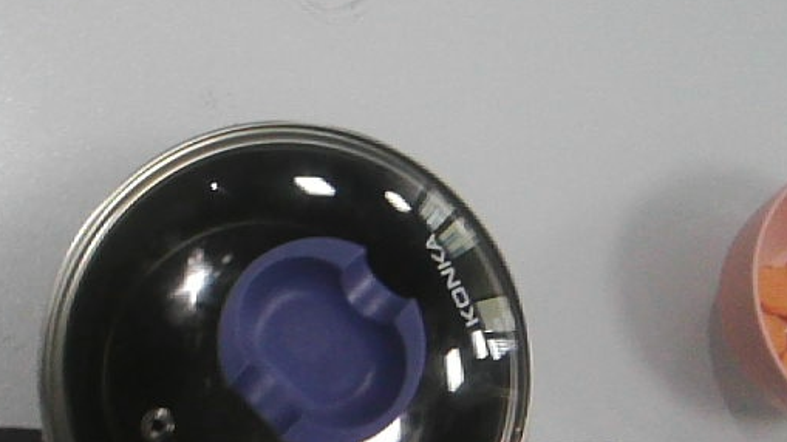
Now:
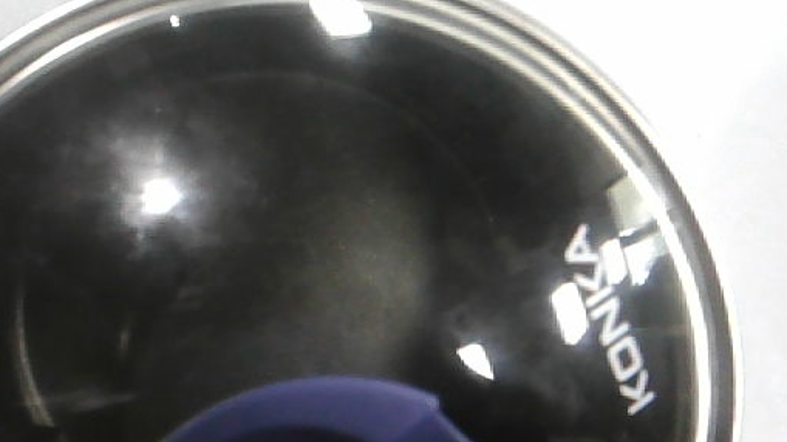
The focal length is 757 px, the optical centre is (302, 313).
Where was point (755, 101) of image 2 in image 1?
[546, 251]
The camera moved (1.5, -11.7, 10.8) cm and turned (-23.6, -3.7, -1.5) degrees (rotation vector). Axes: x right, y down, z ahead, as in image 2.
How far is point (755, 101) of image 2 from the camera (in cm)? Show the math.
In image 1: (546, 251)
Lens distortion: small
Corrected for the turn = (546, 251) rotated by (23.6, 3.7, 1.5) degrees = (645, -92)
Parallax in y = -92 − 101 = -193 px
Pixels from centre = -92 − 313 = -405 px
Depth = (focal length × move down − pixels from centre × move ahead) / parallax = (757 × (-11.7) − (-405) × 10.8) / (-193) = (-8856.9 − (-4374)) / (-193) = -4482.9 / (-193) = 23.2 cm
